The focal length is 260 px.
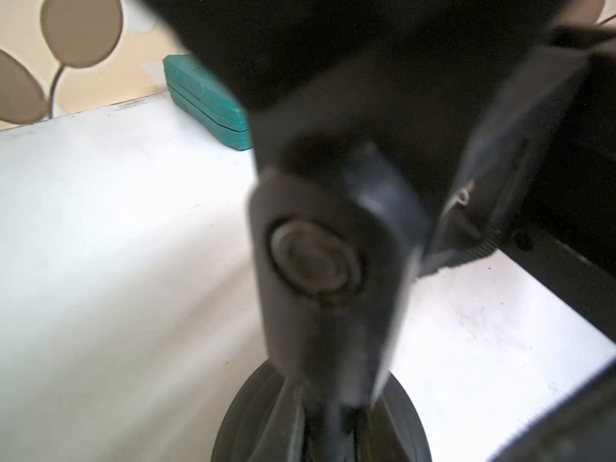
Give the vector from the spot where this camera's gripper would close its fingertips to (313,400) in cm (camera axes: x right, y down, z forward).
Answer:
(-0.8, -0.9, -2.7)

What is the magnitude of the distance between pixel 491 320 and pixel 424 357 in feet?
0.239

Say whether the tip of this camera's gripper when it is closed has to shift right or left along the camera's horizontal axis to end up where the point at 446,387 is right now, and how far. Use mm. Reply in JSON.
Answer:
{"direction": "right", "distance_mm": 84}

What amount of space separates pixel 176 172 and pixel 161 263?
11.8 cm

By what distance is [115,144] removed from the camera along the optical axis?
32.3 cm

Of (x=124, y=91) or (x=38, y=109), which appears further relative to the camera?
(x=124, y=91)

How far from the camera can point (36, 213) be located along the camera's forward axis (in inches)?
9.54

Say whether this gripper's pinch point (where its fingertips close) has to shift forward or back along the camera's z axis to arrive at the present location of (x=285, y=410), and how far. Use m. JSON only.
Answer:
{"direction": "back", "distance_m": 0.025}

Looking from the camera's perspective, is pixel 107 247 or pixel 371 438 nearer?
pixel 371 438

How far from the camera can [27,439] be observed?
0.462ft

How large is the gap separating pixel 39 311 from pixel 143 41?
15.57 inches

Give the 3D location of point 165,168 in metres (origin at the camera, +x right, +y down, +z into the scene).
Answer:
(-0.155, -0.064, 0.299)

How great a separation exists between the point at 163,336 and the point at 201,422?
0.189ft

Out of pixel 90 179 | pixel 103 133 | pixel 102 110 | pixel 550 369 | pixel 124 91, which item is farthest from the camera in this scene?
pixel 124 91

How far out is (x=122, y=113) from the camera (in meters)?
0.373

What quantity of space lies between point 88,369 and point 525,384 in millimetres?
282

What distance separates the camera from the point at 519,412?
15.6 centimetres

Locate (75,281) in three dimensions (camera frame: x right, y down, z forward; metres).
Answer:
(-0.165, 0.034, 0.201)

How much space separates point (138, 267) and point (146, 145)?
0.588 ft

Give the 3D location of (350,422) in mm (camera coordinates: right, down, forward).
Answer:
(13, 52, 74)

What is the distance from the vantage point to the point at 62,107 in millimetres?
370

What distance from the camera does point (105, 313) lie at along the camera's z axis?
0.609ft

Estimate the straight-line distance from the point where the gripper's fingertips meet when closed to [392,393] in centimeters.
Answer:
7.4

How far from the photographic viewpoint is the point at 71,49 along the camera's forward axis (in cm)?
35.5

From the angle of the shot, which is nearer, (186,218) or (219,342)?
(219,342)

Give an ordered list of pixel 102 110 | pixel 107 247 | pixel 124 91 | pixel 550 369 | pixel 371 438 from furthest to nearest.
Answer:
pixel 124 91 → pixel 102 110 → pixel 107 247 → pixel 550 369 → pixel 371 438

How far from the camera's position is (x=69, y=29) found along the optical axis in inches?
13.59
